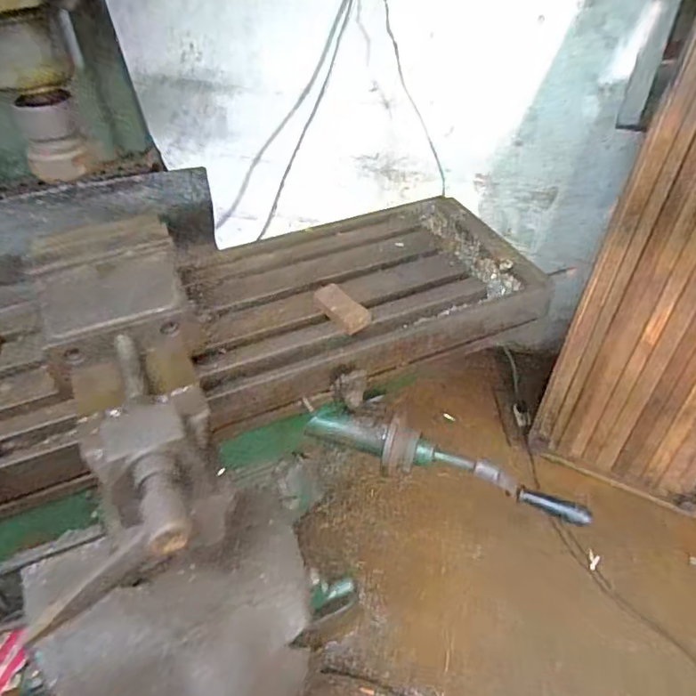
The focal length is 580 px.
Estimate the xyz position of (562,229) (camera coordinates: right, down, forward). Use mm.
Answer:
(626, -348, 1692)

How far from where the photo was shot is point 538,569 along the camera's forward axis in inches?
58.12

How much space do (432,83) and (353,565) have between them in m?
1.288

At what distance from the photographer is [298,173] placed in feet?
5.688

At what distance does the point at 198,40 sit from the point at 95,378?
4.798ft

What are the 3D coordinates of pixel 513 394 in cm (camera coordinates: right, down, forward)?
(52.2, 14.8, 182.8)

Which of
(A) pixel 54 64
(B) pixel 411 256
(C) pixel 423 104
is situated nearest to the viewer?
(A) pixel 54 64

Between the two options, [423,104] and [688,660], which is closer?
[688,660]

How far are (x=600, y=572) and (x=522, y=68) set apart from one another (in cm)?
131.0

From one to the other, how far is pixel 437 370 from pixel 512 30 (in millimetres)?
973

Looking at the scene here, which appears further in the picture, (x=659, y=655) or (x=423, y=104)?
(x=423, y=104)

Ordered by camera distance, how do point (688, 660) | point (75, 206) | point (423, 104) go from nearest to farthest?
1. point (75, 206)
2. point (688, 660)
3. point (423, 104)

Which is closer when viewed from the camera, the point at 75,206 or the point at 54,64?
the point at 54,64

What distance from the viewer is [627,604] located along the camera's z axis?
1444mm

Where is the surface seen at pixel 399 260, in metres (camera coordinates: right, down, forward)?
(0.070, -0.120, 0.795)

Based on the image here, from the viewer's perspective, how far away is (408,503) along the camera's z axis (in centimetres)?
162.0

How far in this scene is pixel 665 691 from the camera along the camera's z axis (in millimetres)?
1290

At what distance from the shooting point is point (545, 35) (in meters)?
1.403

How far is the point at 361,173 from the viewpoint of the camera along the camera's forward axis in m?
1.747

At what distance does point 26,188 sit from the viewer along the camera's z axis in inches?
38.11

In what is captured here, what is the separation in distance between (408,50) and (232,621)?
4.506 ft

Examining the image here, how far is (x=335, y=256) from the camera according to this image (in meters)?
0.807

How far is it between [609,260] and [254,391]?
1.113 m
